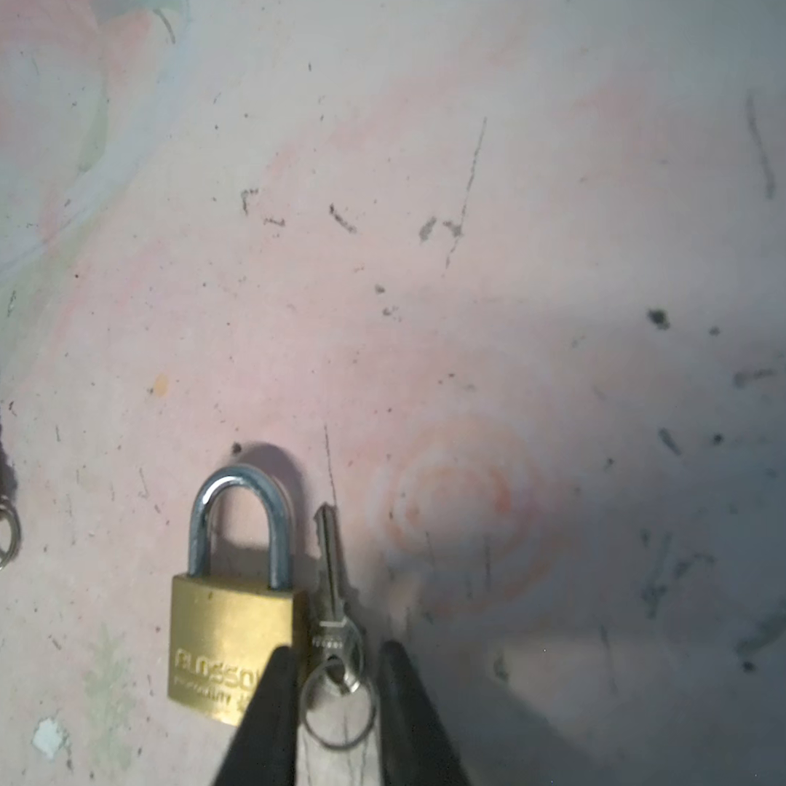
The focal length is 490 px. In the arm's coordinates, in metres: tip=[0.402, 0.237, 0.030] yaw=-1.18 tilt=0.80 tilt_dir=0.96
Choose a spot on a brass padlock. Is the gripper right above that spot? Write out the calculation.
Brass padlock: at (236, 641)
Spot straight below the gripper: (354, 651)
Gap right in the picture ≈ -0.024 m
Gap up in the picture ≈ 0.001 m
Picture right, in the arm's axes = (cos(yaw), sin(yaw)) = (cos(-1.18), sin(-1.18)) = (0.381, -0.925)
Picture up, in the arm's axes = (-sin(yaw), cos(yaw)) = (0.925, 0.381)
Move = gap right * picture right + gap up * picture up = -0.024 * (0.381, -0.925) + 0.001 * (0.925, 0.381) = (-0.008, 0.023) m
New position = tip + move = (0.402, 0.237) + (-0.008, 0.023) = (0.394, 0.260) m
Distance to move = sqrt((-0.008)^2 + 0.023^2) = 0.024 m
Lined up (within 0.02 m)? 0.024 >= 0.02, so no
